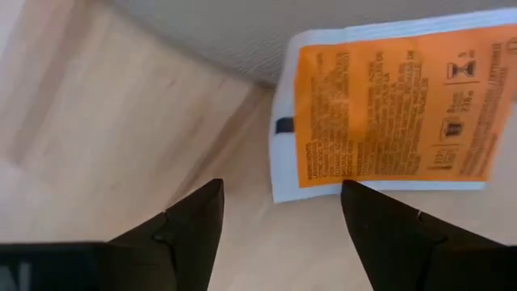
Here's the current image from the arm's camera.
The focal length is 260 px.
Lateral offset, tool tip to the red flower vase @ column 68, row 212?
There isn't a red flower vase in this view.
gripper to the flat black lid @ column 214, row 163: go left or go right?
I don't see the flat black lid anywhere in the frame.
